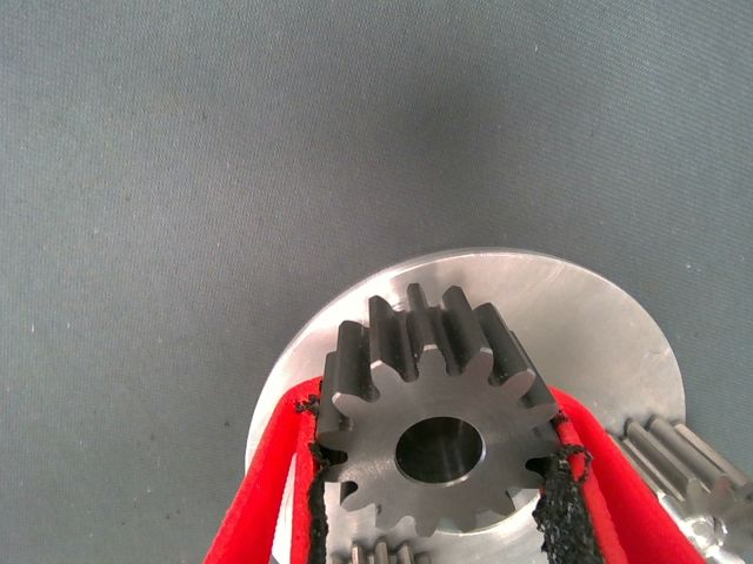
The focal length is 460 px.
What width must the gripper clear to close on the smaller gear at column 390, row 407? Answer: It measures about 3.8 centimetres.
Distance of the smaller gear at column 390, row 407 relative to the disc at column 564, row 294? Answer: Best guess: 7.2 centimetres.
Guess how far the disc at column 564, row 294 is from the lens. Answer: 12.6 centimetres or so.
